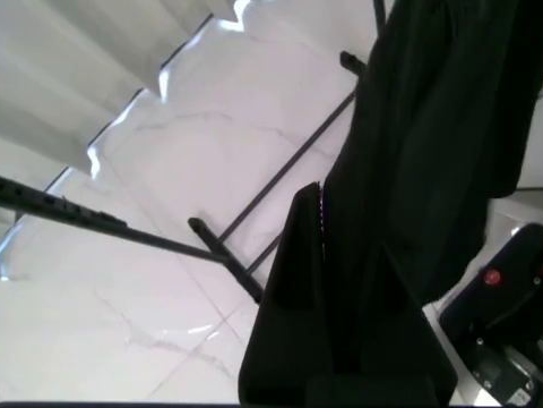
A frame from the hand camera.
the point at 89,71 distance from lens (feet) = 4.0
the point at 46,105 depth value (feet) = 4.0
the point at 121,139 z distance from camera (feet) = 4.6
the point at 174,373 depth estimate (feet) = 3.6
the point at 213,75 camera distance (feet) = 4.4
